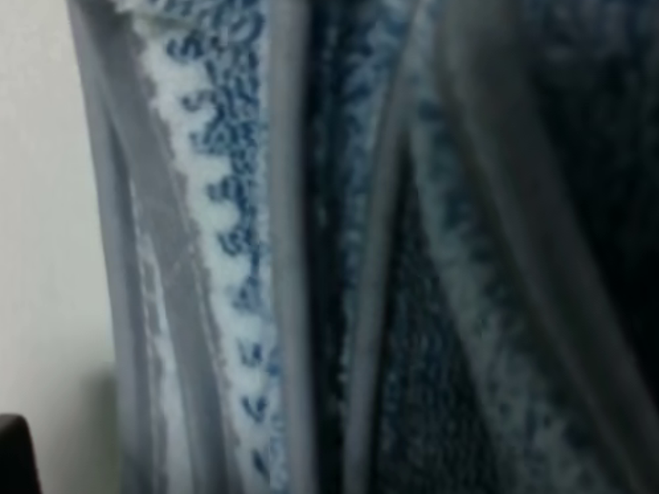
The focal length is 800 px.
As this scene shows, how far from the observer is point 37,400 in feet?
0.493

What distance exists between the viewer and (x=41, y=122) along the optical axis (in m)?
0.144

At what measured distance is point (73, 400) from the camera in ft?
0.494

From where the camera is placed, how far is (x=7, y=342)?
148mm

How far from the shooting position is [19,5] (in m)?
0.141

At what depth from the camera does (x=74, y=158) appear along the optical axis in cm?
14.4
